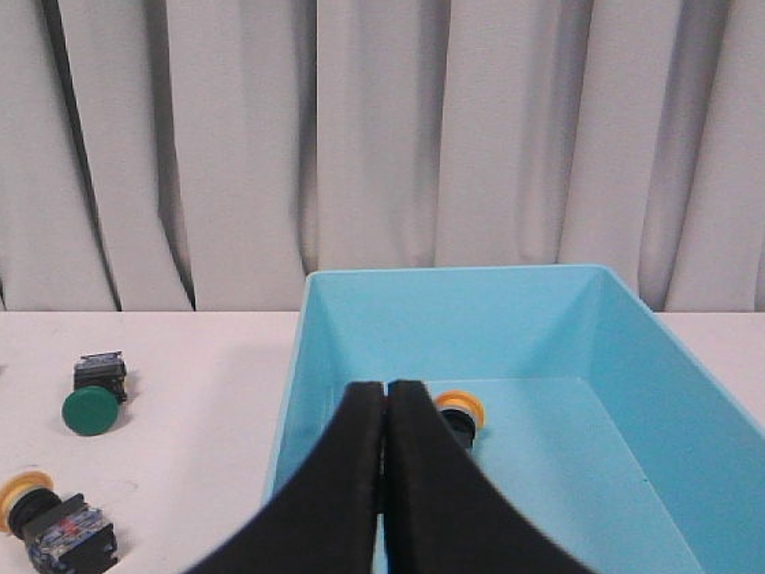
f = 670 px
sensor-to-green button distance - 49.5 cm
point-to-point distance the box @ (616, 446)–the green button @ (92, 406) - 37.9 cm
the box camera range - 47.8 cm
